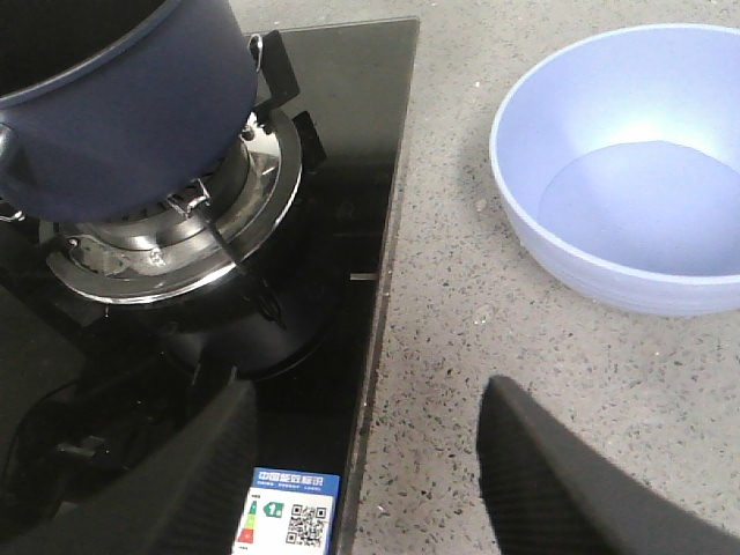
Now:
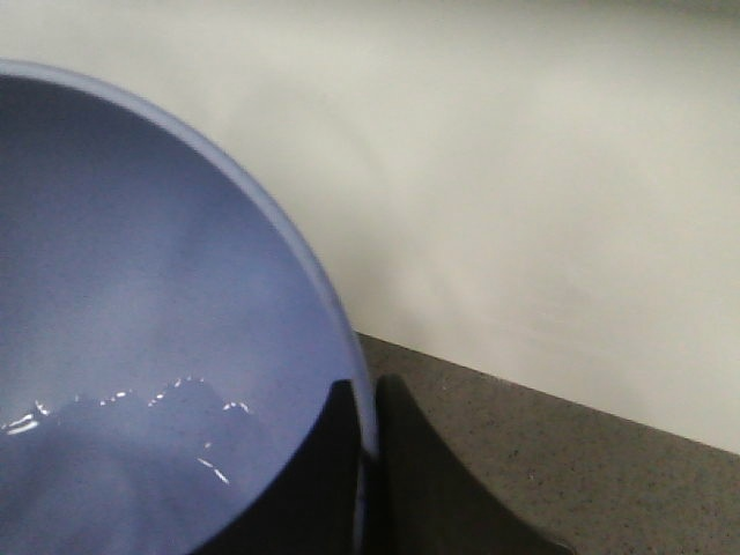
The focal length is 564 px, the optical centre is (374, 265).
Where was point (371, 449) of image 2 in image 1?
on the gripper
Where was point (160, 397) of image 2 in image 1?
out of view
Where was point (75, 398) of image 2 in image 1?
out of view
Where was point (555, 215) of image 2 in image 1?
out of view
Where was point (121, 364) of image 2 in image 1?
out of view
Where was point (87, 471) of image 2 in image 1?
out of view
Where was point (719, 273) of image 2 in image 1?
out of view
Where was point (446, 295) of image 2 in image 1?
out of view
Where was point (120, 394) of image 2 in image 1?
out of view
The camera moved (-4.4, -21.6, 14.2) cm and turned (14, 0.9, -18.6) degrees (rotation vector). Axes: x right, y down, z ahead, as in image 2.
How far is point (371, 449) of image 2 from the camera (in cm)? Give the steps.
Same point in image 1: it moves with the camera, so can't triangulate
Estimated depth ≈ 10.1 cm
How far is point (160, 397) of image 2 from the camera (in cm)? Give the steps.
Same point in image 1: out of view, so can't triangulate
Estimated depth ≈ 15.7 cm
